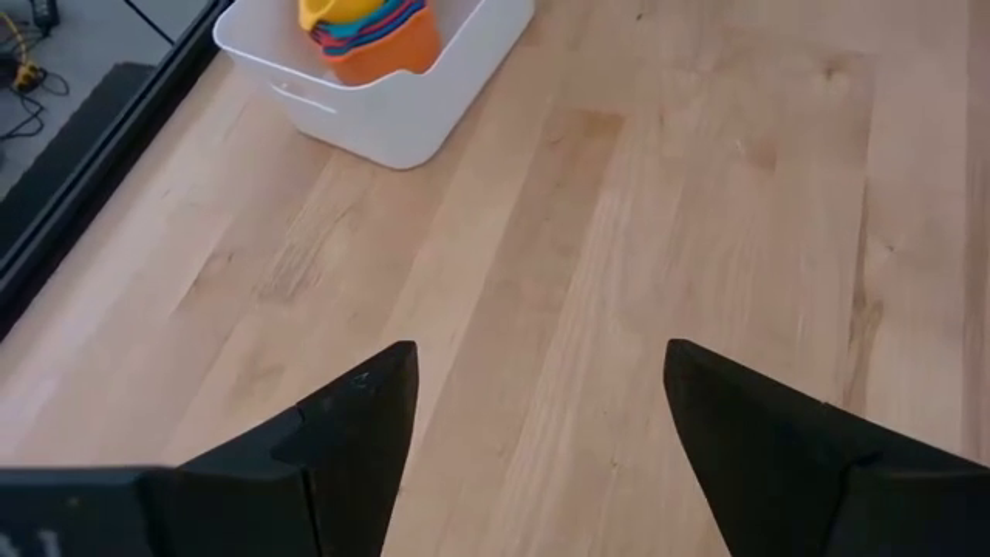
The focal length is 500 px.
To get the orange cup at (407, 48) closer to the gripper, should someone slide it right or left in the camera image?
Right.
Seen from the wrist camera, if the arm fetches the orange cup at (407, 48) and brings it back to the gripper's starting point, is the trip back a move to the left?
No.
